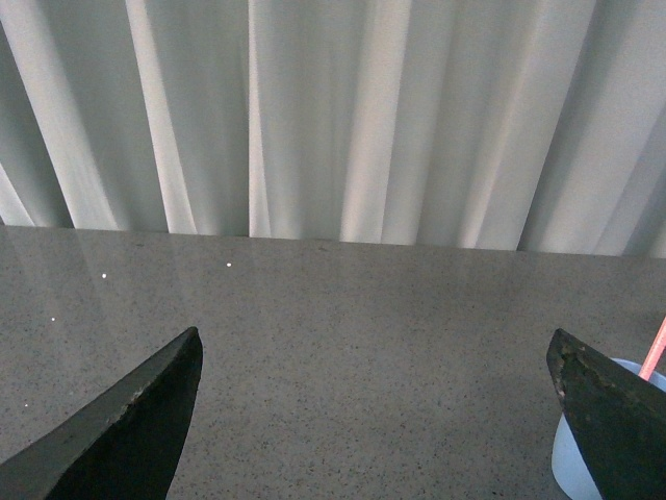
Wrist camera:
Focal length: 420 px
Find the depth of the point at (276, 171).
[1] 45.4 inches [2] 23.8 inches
2
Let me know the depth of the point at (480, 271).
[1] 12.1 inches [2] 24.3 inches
2
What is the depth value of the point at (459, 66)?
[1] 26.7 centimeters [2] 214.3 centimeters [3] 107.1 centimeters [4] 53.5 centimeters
4
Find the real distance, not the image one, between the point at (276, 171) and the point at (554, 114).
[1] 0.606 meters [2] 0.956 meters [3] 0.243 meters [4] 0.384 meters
4
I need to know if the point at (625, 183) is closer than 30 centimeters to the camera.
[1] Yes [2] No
2
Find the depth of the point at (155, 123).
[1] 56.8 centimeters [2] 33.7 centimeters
1
